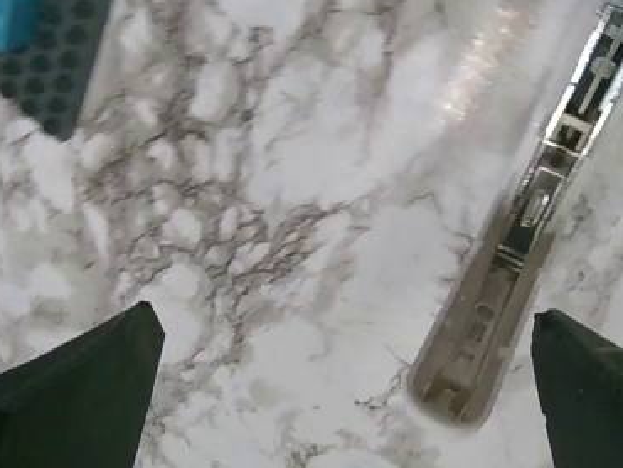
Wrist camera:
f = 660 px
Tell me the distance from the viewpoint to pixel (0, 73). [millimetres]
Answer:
376 mm.
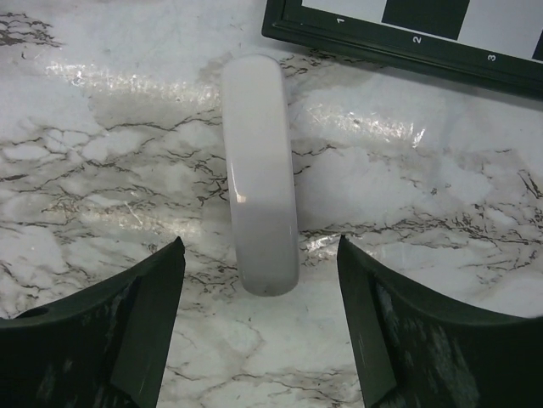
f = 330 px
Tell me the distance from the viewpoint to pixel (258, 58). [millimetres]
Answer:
137 mm.
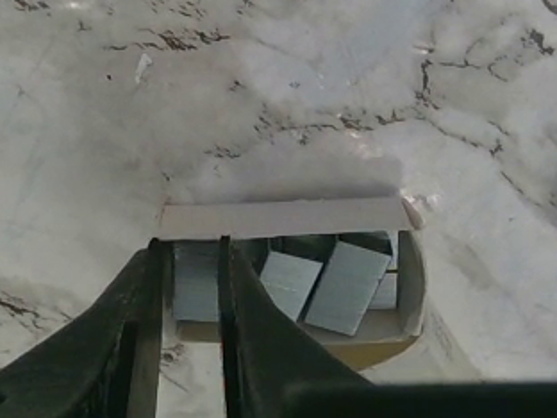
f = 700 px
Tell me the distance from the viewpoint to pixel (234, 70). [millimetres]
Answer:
142 mm.
